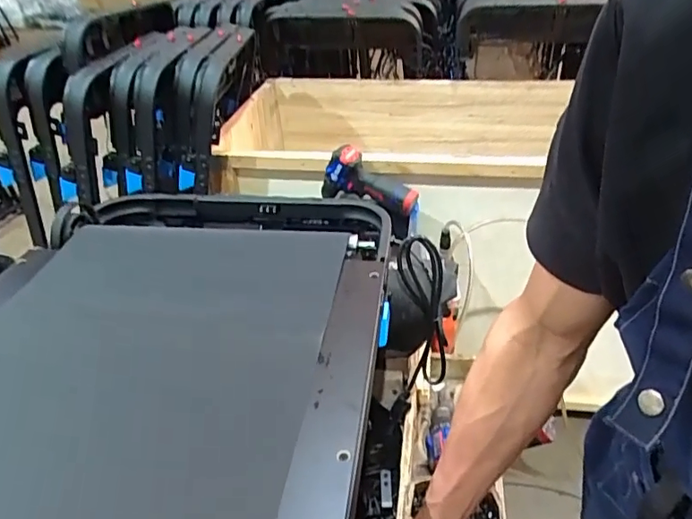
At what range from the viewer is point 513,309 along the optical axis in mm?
431

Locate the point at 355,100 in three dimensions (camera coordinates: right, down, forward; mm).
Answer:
(33, -502, 1674)

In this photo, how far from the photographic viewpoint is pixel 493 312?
52.13 inches

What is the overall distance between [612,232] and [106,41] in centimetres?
126.4

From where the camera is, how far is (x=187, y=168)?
43.98 inches

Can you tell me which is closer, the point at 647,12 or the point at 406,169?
the point at 647,12

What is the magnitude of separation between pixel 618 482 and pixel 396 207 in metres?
0.66

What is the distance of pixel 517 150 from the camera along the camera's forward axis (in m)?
1.67

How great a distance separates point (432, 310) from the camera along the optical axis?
736mm

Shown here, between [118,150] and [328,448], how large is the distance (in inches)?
35.55

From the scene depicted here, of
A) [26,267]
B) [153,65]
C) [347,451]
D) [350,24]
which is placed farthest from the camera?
[350,24]

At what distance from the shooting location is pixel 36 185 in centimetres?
118.1

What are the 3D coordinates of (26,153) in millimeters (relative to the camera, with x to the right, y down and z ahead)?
(-658, -219, 1136)

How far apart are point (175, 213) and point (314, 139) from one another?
39.45 inches

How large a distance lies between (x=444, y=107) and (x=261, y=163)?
74.4 centimetres

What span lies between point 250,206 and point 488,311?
72.7cm

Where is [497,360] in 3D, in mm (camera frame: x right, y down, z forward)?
(128, 85, 441)

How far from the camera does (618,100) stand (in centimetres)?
25.6

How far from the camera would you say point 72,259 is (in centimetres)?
71.8

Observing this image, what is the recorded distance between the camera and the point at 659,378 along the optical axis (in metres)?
0.29

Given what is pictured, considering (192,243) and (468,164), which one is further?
(468,164)

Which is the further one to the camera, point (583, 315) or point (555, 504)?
point (555, 504)

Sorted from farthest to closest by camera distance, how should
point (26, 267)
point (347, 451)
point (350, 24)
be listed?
point (350, 24) > point (26, 267) > point (347, 451)
